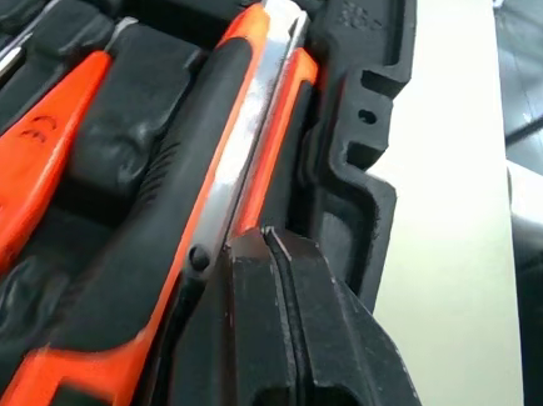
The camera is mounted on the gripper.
Input: Let me know the depth of the surface at (20, 28). I need it in millimetres.
Output: ~116 millimetres
Input: What is the Euclidean distance between the surface at (48, 116) and the surface at (20, 28) in millimetres?
Output: ~31 millimetres
Input: need distance the surface at (6, 280) to the surface at (247, 18)
I need it in millimetres.
Output: ~93 millimetres
